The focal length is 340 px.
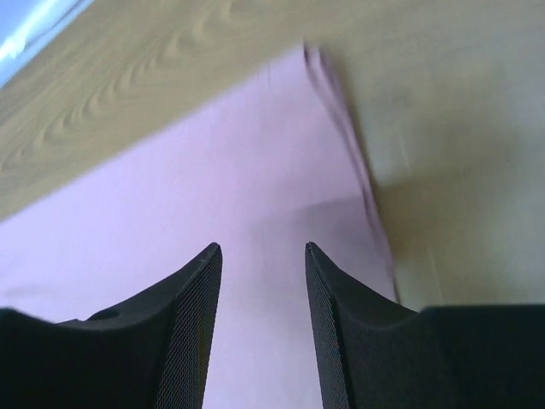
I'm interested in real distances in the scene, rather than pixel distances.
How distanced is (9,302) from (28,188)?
163mm

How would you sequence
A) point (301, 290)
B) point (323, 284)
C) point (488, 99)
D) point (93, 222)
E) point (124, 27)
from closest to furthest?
point (323, 284) → point (488, 99) → point (301, 290) → point (124, 27) → point (93, 222)

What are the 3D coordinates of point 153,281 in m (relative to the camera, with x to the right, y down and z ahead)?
(-0.088, 0.057, 0.248)

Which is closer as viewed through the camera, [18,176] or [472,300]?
[472,300]

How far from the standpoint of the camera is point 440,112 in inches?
5.38

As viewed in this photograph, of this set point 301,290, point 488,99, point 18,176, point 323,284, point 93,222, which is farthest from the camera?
point 18,176

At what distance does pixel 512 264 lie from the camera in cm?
13.4

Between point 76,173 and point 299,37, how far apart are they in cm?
21.1

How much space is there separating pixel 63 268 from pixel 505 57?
35.4cm

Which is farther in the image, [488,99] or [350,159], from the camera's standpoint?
[350,159]

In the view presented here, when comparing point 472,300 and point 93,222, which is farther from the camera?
point 93,222

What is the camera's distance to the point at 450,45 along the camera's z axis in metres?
0.131

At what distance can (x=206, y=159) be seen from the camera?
0.201 meters

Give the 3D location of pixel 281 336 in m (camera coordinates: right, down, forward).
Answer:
(0.006, 0.077, 0.197)

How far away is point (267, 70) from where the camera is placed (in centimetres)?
17.1

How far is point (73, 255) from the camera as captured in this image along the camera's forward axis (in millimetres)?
296

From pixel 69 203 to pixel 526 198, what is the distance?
0.311 m

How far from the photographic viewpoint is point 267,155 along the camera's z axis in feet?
0.591

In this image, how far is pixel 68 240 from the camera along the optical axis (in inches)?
11.63

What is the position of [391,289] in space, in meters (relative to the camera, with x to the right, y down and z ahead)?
(0.057, 0.041, 0.160)

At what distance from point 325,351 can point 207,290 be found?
46 mm

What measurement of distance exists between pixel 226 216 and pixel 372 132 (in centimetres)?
9.7

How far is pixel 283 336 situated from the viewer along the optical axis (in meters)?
0.197
